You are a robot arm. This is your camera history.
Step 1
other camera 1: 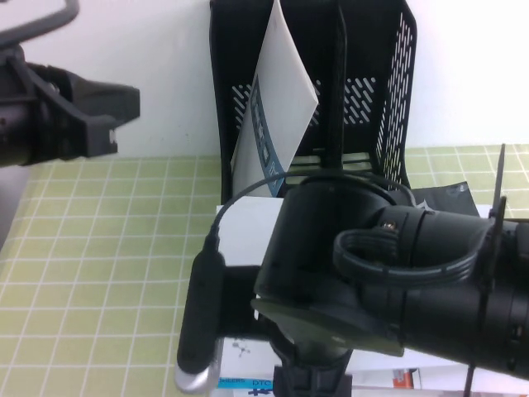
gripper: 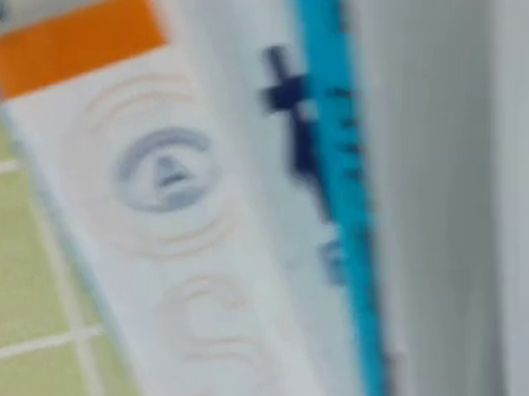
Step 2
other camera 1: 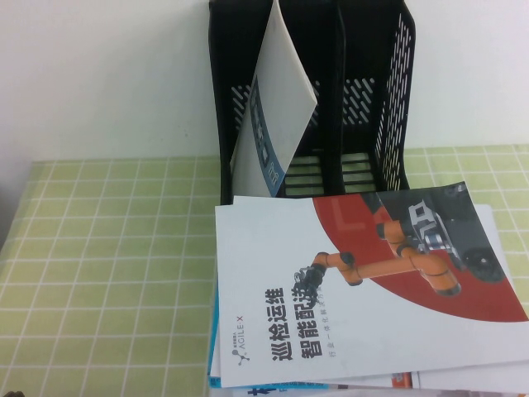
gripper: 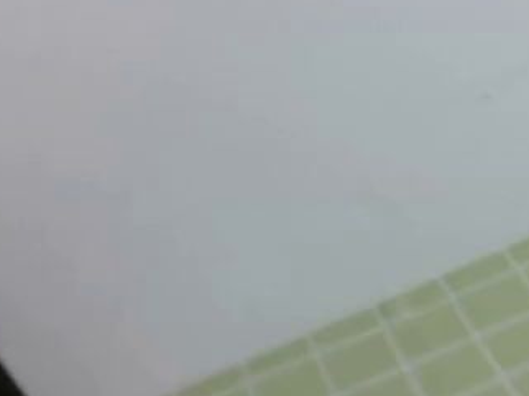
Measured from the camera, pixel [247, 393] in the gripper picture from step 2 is 23.8 inches away.
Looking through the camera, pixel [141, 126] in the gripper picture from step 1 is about 5.8 inches away.
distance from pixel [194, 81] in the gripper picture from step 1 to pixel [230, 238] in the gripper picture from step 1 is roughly 1.0 inches
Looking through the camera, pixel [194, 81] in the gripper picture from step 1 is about 5.8 inches away.
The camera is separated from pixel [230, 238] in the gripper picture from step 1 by 6.0 inches.
